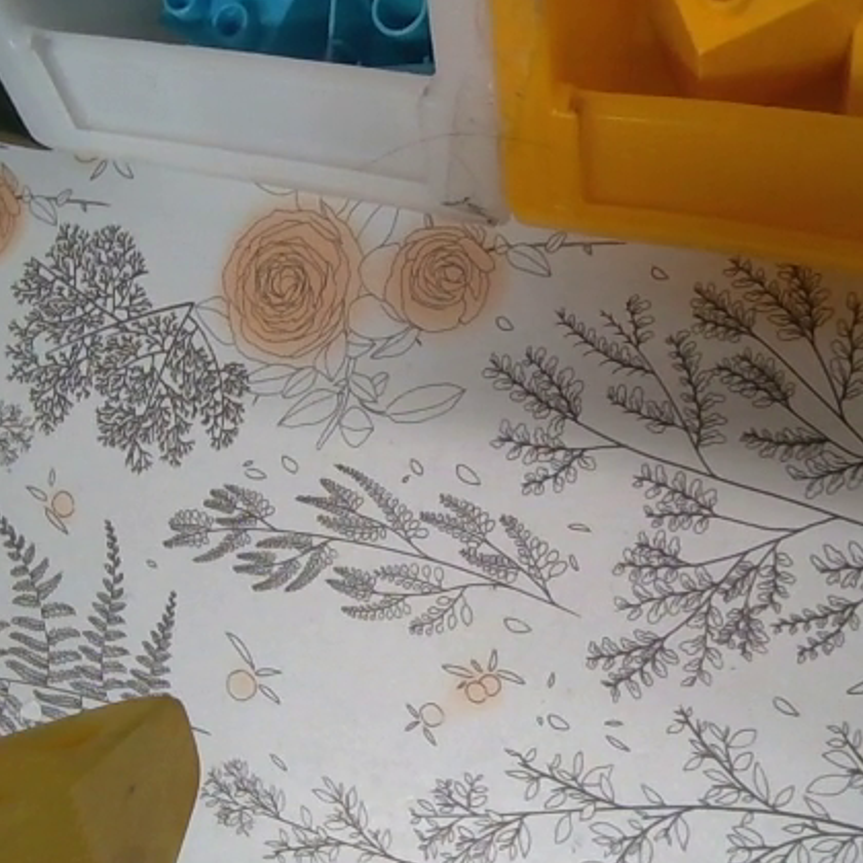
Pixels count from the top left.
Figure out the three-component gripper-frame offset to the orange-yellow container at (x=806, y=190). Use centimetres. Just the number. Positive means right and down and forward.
[4.8, -5.0, 7.0]
